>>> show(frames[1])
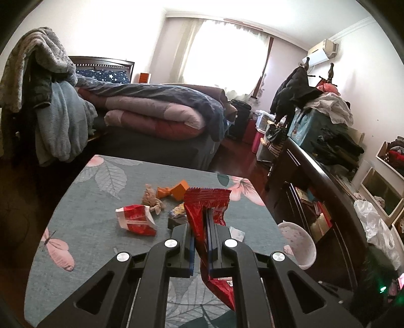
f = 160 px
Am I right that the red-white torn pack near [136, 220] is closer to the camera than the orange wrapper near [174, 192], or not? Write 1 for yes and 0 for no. 1
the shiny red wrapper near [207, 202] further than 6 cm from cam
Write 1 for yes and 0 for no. 1
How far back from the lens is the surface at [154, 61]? Approx. 274.8 cm
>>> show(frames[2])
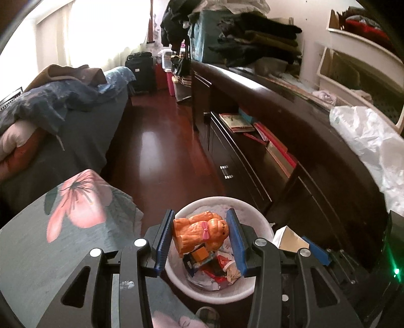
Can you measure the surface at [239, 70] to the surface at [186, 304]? Approx. 94.4 cm
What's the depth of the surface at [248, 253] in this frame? Approx. 7.1 cm
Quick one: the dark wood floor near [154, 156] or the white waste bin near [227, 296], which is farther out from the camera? The dark wood floor
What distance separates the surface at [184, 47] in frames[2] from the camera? Approx. 121.3 cm
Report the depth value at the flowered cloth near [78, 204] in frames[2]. Approx. 21.6 cm
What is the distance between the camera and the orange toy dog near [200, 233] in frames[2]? Approx. 10.1 cm
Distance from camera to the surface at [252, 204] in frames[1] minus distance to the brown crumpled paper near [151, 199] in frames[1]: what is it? Approx. 12.8 cm
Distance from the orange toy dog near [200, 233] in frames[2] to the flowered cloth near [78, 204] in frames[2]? Approx. 25.1 cm
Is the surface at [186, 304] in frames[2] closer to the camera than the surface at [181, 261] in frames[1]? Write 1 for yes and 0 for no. 0
